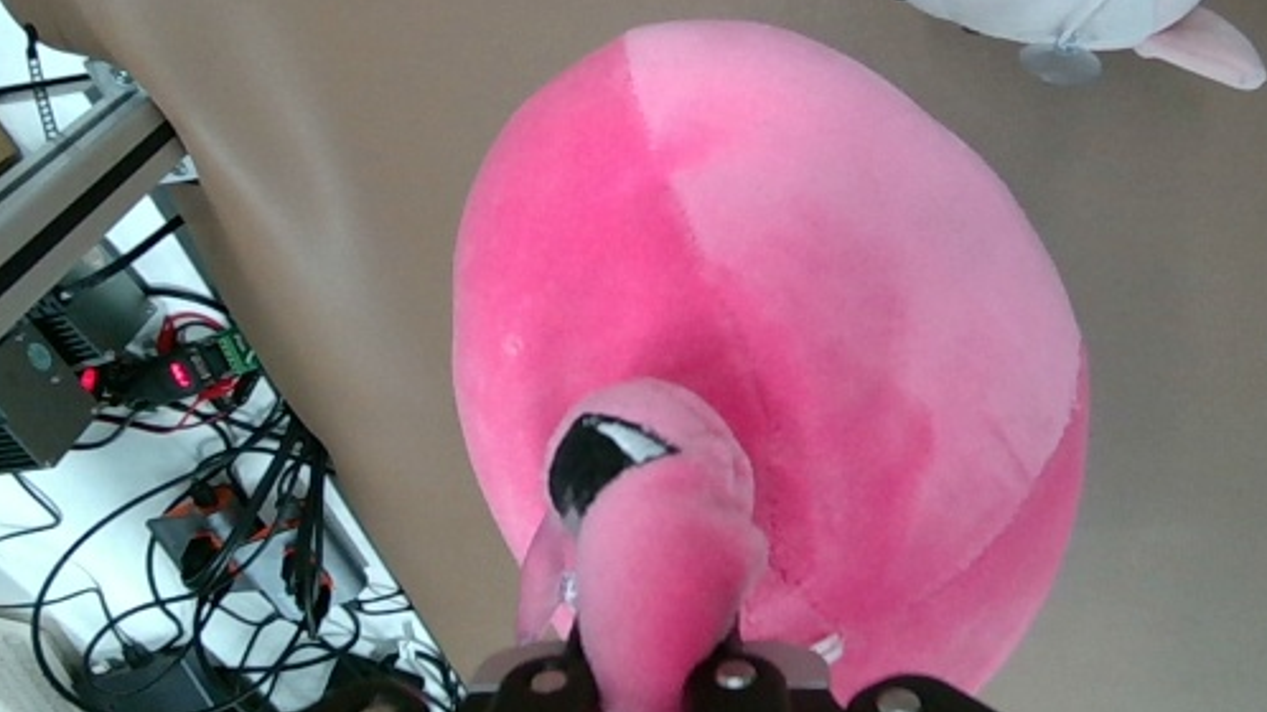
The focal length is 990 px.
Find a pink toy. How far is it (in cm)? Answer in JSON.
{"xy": [772, 367], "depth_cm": 16.0}
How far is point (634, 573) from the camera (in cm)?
12.4
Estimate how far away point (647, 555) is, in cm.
12.5
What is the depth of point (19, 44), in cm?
53.1
